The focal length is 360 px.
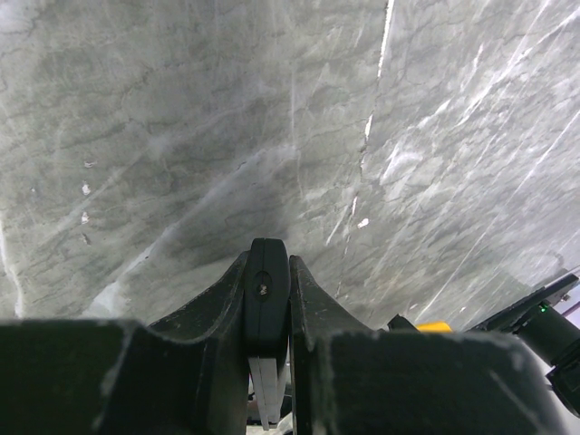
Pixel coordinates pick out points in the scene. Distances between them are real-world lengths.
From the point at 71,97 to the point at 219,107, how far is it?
0.039 m

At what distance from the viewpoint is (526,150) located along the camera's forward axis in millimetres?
221

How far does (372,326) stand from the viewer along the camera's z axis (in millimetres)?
274

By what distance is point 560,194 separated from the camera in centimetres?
29.7

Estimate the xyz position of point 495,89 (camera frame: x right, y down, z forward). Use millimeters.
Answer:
(99, -62, 168)

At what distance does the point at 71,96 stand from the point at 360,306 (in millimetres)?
206

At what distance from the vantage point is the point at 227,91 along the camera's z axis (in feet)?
0.351

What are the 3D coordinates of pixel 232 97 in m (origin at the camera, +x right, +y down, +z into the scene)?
(-0.017, -0.038, 0.109)

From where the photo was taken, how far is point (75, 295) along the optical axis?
0.126 meters

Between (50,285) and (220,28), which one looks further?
(50,285)

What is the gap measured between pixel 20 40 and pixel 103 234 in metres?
0.059

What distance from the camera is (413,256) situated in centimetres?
23.4

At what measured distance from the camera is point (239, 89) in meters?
0.108

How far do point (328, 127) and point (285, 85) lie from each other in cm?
2.6

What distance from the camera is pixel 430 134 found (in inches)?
6.52

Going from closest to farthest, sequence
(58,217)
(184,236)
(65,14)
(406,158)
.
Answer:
(65,14) → (58,217) → (184,236) → (406,158)

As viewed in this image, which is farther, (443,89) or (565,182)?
(565,182)
